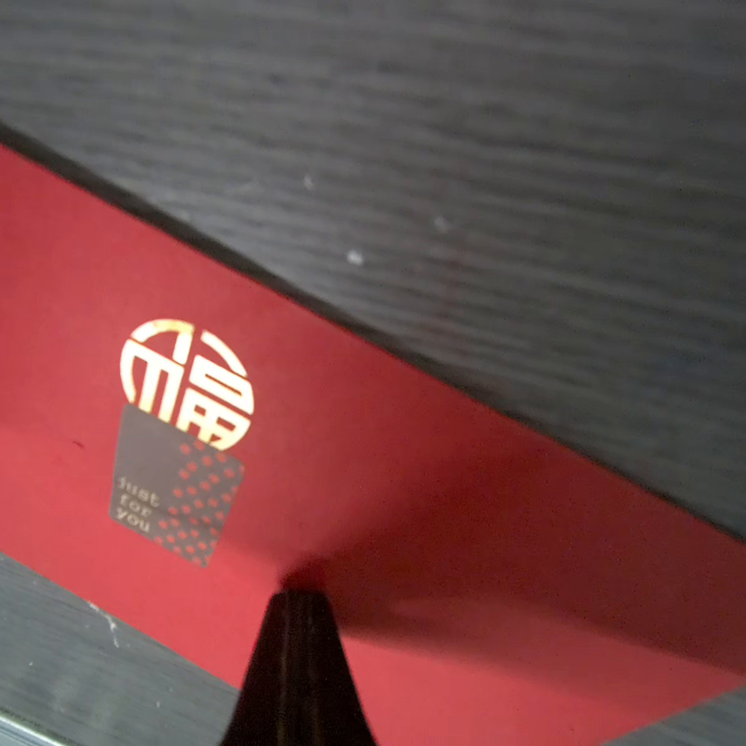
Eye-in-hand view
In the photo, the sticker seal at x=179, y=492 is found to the left of the gripper.
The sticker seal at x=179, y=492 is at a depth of 3.4 inches.
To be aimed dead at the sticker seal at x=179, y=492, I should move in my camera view up.
